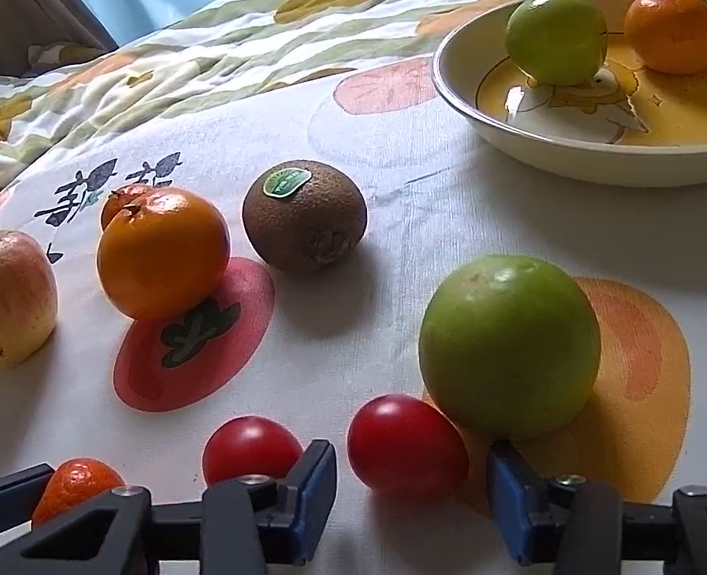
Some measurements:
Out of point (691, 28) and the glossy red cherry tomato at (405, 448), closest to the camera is the glossy red cherry tomato at (405, 448).
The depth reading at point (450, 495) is 6.0 inches.
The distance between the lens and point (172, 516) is 3.6 inches.
